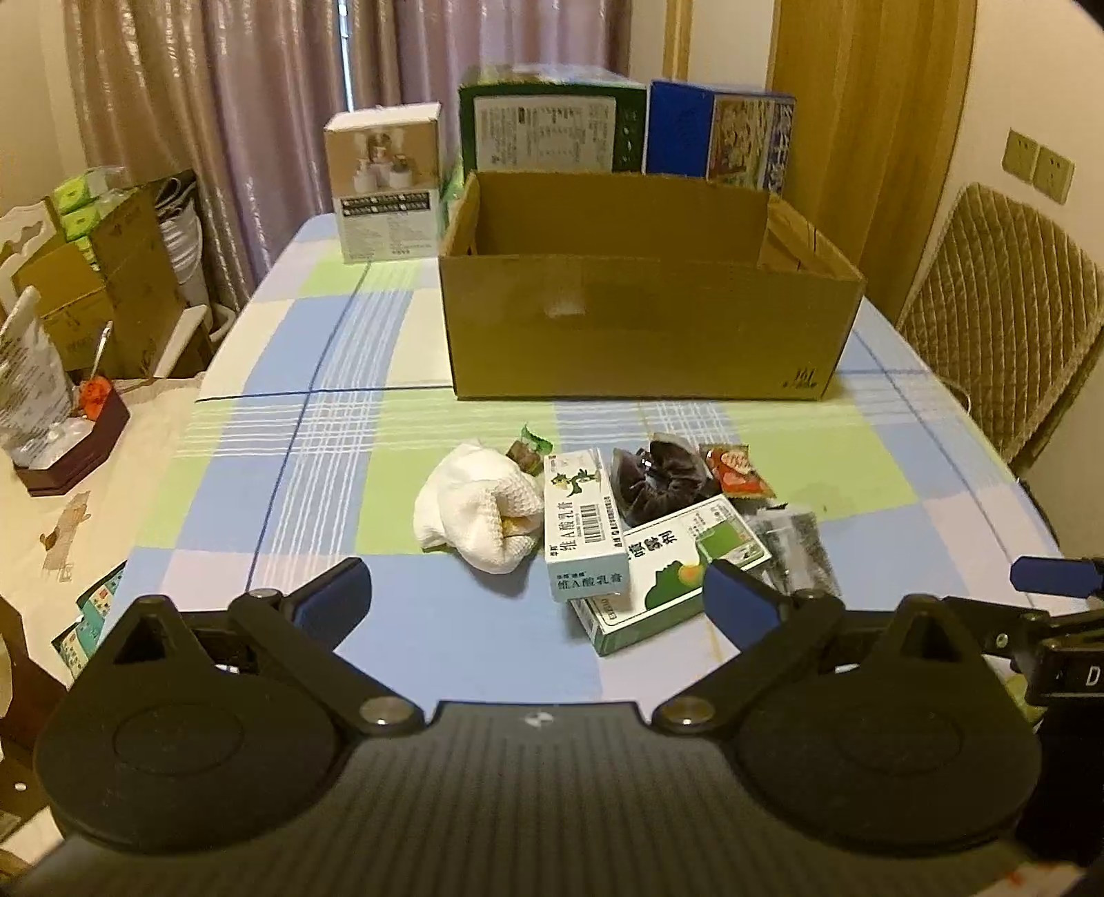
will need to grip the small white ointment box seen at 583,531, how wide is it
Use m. 0.038 meters.
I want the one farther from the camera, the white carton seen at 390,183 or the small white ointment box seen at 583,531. The white carton.
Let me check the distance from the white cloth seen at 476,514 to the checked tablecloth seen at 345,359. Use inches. 10.6 inches.
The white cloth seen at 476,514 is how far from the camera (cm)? 28.1 centimeters.
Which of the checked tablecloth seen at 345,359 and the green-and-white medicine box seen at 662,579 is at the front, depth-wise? The green-and-white medicine box.
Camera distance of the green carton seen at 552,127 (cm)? 48.5 centimeters.
